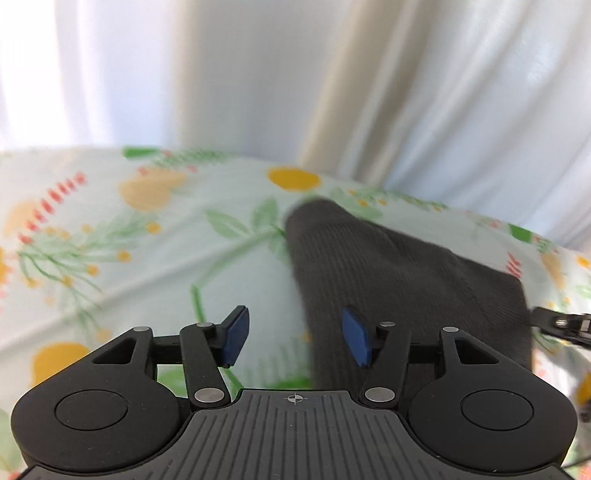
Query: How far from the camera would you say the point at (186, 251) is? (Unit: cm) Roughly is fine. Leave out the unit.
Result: 24
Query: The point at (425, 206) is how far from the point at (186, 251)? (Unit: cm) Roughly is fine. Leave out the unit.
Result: 29
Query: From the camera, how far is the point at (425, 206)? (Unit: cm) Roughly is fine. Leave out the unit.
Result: 35
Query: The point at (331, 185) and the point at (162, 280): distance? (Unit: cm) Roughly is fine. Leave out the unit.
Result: 21
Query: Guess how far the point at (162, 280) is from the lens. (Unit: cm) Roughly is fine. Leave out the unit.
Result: 22
